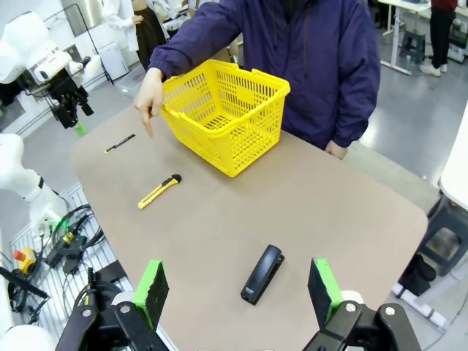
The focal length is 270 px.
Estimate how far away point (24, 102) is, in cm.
312.8
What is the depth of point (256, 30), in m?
0.657
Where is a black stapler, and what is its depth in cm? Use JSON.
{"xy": [272, 259], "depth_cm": 47.9}
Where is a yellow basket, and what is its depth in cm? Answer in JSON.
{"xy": [223, 109], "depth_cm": 89.7}
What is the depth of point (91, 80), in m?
3.719
